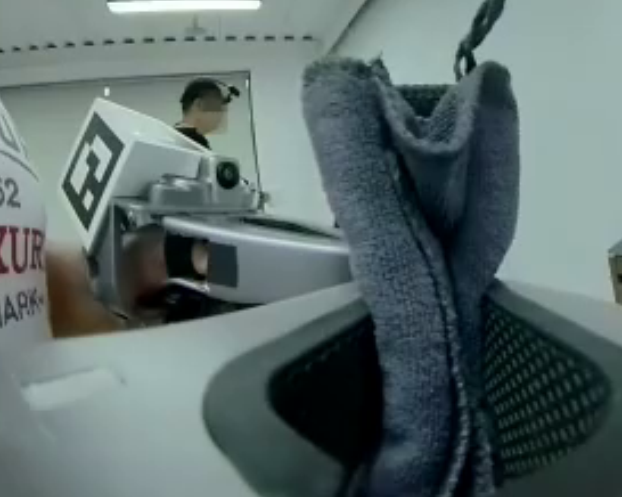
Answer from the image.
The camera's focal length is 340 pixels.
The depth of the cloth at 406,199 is 8.1 centimeters.
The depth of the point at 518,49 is 128.3 centimeters.
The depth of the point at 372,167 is 7.9 centimeters.
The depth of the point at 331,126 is 8.1 centimeters.
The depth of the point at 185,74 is 374.8 centimeters.
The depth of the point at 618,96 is 87.6 centimeters.
